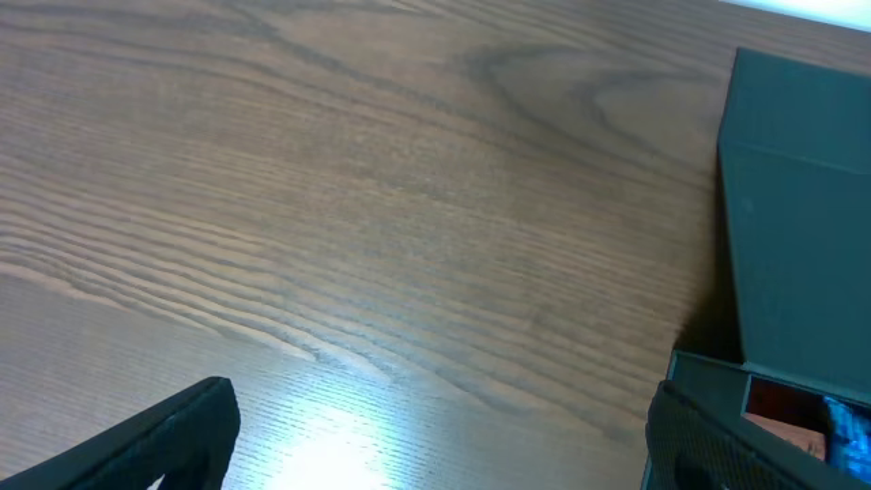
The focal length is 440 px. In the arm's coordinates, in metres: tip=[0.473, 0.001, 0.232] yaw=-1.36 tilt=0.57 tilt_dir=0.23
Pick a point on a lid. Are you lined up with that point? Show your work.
Lid: pixel (796, 120)
Going straight down, the gripper lands at: (440, 328)
Gap right in the picture ≈ 0.274 m
Gap up in the picture ≈ 0.162 m
Picture right, in the arm's axes = (cos(yaw), sin(yaw)) = (cos(-1.36), sin(-1.36)) = (0.209, -0.978)
Picture up, in the arm's axes = (-sin(yaw), cos(yaw)) = (0.978, 0.209)
Move = gap right × picture right + gap up × picture up = 0.274 × (0.209, -0.978) + 0.162 × (0.978, 0.209) = (0.216, -0.234) m
New position = tip + move = (0.473, 0.001) + (0.216, -0.234) = (0.689, -0.233) m
Distance to move = √(0.216² + (-0.234)²) = 0.318 m
Lined up (within 0.02 m)? 0.318 ≥ 0.02, so no
